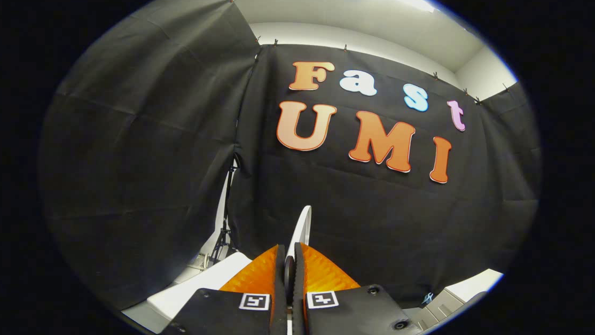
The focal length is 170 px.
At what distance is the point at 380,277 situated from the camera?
85.4cm

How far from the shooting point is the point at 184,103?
0.627m

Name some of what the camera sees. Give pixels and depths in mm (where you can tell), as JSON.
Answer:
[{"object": "white ceiling", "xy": [347, 8]}, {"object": "white toilet lid", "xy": [303, 225]}, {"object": "thin black stand", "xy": [224, 232], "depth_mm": 1333}]

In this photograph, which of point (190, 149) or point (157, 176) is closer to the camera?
point (157, 176)

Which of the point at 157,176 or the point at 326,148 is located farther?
the point at 326,148

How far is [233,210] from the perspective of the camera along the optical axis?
48.11 inches

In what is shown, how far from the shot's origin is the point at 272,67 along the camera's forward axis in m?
1.087

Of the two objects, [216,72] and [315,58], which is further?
[315,58]

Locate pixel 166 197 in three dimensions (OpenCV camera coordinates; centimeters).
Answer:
(-65.0, 16.8, 66.4)

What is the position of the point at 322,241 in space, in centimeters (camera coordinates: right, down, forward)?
(16.3, 52.6, 97.0)

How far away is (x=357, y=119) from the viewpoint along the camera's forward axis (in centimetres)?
96.1

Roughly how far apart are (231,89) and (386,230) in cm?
138.3

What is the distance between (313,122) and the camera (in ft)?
3.349

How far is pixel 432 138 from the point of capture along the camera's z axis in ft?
2.752

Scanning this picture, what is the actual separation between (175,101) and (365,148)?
3.351 ft

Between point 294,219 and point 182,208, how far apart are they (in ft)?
2.238

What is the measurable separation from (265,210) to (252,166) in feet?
1.160

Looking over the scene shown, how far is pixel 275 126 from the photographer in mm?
1090
